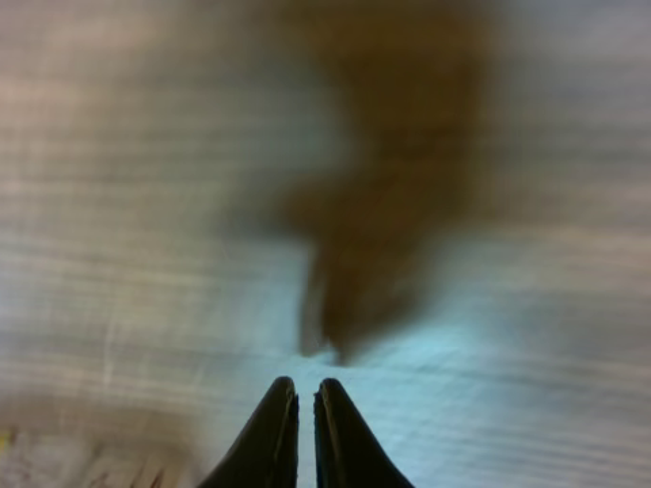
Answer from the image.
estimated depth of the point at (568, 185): 80 mm
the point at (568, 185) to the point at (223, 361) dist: 85 mm
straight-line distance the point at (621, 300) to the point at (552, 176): 30 mm
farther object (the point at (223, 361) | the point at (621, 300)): the point at (223, 361)
